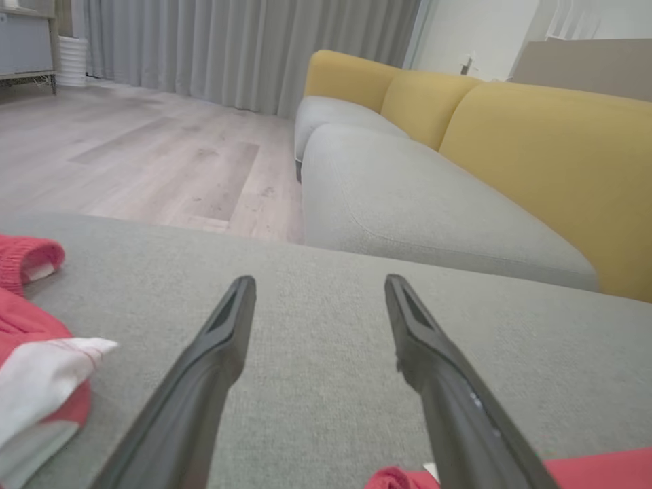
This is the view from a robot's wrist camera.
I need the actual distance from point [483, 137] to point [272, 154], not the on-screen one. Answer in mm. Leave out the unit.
1302
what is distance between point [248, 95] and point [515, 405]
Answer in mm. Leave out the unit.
3676
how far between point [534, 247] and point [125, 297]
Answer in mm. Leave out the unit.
699
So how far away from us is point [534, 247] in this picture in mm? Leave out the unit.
657
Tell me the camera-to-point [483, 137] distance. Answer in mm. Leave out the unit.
1287
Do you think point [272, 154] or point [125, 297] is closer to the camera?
point [125, 297]
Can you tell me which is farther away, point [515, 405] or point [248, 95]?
point [248, 95]
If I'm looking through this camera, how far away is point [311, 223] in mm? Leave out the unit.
895
